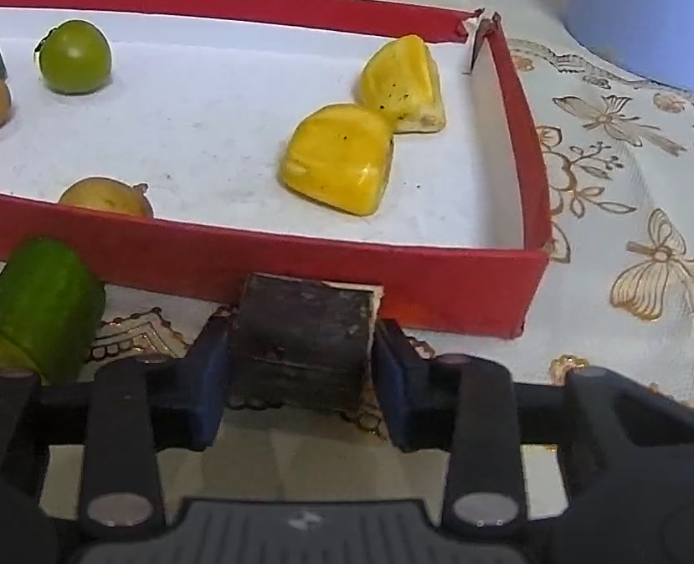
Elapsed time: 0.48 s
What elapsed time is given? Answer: 0.48 s
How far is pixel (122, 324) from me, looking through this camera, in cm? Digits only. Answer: 18.1
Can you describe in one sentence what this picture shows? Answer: A gripper holds a dark block in front of a shallow red-sided box with a white inside that contains yellow pieces and small round items, all on a patterned tablecloth.
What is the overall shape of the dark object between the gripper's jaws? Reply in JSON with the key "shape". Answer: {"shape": "block"}
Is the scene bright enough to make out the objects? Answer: Yes, it is well lit
